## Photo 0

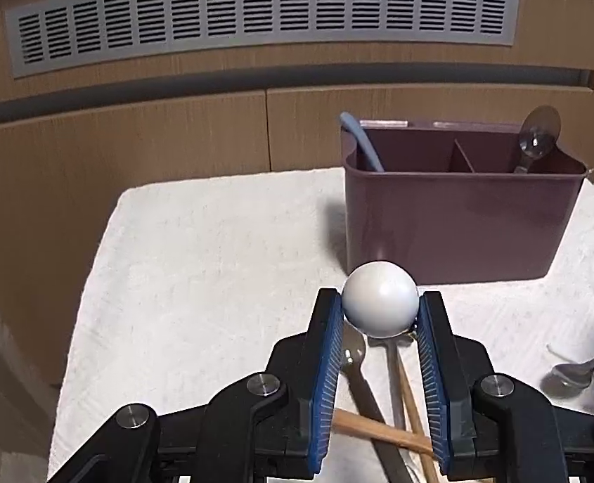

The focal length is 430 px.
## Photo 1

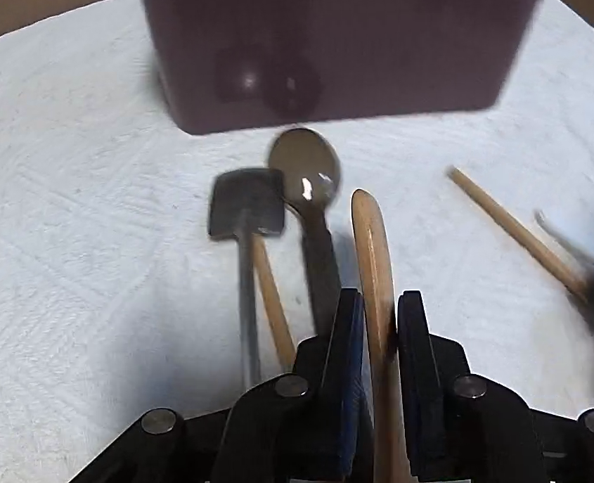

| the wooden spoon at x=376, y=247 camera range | 13.0 centimetres. |
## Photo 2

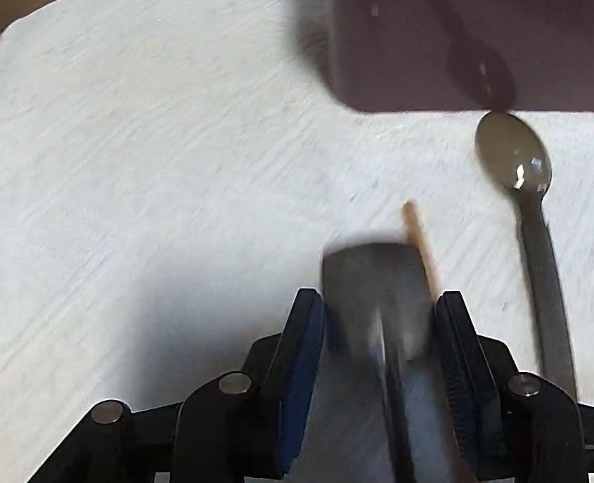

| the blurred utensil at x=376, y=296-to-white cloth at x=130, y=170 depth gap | 3.8 centimetres. |
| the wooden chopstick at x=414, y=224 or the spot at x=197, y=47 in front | The wooden chopstick at x=414, y=224. |
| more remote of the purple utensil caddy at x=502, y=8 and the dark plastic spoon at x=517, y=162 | The dark plastic spoon. |
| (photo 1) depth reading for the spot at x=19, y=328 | 15.1 centimetres. |
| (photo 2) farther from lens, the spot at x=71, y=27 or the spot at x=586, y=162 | The spot at x=71, y=27. |
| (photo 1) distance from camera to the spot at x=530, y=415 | 6.5 centimetres. |
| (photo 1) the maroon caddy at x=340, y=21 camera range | 15.6 centimetres. |
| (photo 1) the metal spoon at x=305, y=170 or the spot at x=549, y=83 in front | The metal spoon at x=305, y=170. |
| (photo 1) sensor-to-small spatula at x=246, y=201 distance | 17.8 centimetres. |
